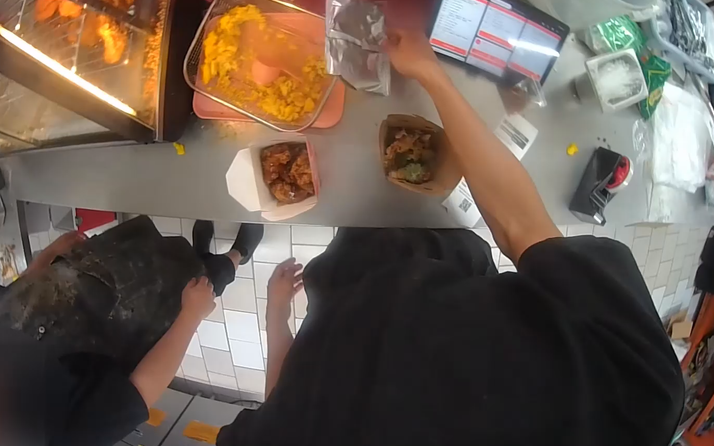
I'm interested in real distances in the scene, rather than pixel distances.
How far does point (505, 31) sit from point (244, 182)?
52.0 centimetres

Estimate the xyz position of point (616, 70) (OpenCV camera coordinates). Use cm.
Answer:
(53.4, -28.3, 43.2)

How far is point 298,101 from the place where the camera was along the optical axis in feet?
1.763

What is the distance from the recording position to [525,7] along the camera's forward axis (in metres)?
0.406

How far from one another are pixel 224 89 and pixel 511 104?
550mm

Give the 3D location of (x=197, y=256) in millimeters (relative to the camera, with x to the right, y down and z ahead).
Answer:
(-474, 112, 874)

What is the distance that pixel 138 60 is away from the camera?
1.375 ft

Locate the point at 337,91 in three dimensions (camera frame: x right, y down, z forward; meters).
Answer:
(-0.033, -0.232, 0.536)

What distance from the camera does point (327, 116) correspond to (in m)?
0.544

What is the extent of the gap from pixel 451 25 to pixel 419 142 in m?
0.223

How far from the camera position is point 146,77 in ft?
1.397

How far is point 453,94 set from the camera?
0.371 m

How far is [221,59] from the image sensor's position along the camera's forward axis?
0.512 meters

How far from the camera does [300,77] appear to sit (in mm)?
528

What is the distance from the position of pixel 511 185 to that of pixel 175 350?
29.97 inches

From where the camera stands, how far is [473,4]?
42.7 cm
